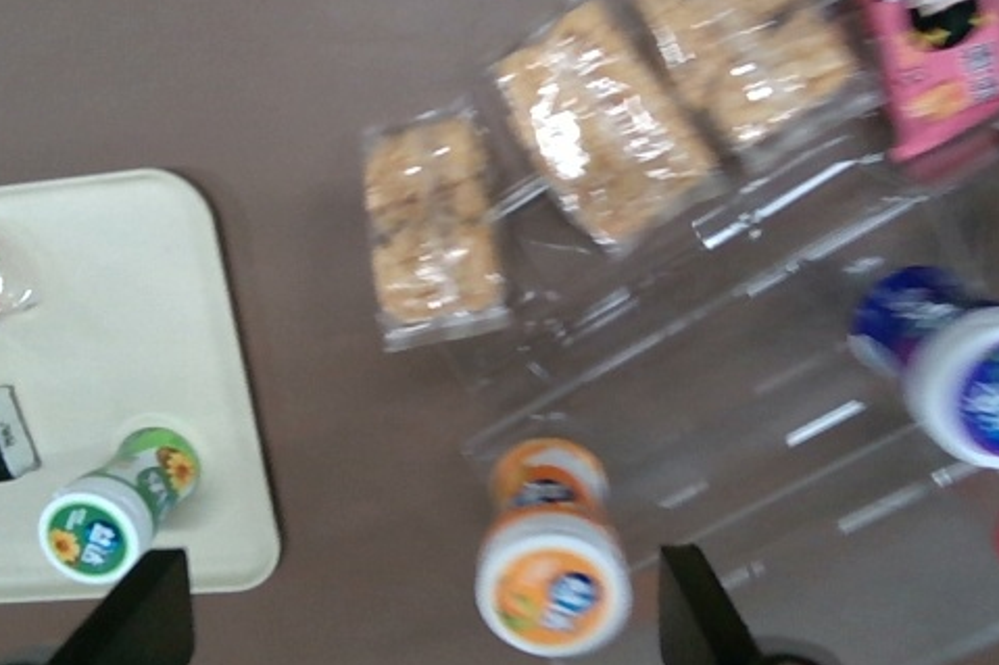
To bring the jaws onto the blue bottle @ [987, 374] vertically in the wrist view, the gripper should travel 0.7 cm up.
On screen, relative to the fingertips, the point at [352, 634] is lower.
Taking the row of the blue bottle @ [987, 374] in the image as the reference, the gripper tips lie below it.
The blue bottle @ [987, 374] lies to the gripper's right.
